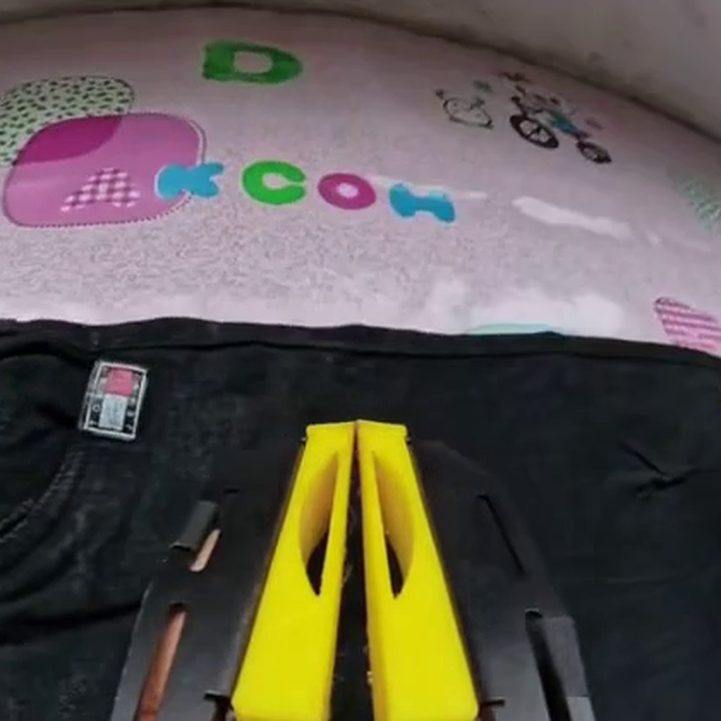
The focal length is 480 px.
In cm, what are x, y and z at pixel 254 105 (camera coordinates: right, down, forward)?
(-10.0, -25.4, 44.4)

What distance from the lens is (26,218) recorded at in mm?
320

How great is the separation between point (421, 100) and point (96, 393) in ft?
1.545

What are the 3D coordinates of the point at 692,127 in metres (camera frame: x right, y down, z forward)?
(0.666, -0.493, 0.807)

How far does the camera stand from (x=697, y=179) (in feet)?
2.166

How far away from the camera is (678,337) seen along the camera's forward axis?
42.4cm

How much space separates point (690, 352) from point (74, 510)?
514 mm

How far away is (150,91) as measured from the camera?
1.410 feet

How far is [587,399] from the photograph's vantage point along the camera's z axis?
0.341 meters

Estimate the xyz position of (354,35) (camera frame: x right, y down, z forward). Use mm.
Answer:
(-4, -435, 580)

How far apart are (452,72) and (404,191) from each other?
0.963ft

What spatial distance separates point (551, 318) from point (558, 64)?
22.90 inches

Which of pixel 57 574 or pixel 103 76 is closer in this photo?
pixel 57 574

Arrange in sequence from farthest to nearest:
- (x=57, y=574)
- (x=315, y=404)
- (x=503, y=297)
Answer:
(x=503, y=297), (x=315, y=404), (x=57, y=574)

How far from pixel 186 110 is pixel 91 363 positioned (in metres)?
0.298

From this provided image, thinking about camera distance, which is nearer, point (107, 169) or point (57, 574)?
point (57, 574)

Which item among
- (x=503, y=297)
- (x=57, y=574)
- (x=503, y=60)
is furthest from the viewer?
(x=503, y=60)

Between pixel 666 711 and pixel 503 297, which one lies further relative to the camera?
pixel 503 297

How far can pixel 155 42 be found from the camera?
48.5cm

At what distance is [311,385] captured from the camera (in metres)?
0.283

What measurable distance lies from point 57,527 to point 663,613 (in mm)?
373

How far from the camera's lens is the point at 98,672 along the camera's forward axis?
0.168 metres

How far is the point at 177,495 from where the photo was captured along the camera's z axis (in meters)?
0.226
